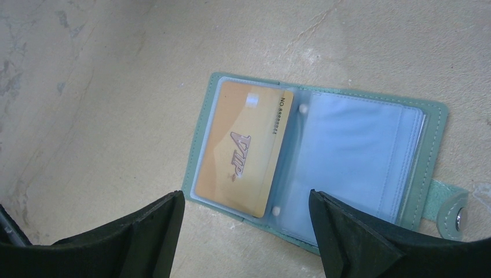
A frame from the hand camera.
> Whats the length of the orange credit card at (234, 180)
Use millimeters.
around 85 mm
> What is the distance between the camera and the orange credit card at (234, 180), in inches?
Estimated at 7 in.
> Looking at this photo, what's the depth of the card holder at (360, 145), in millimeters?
148 mm, roughly.
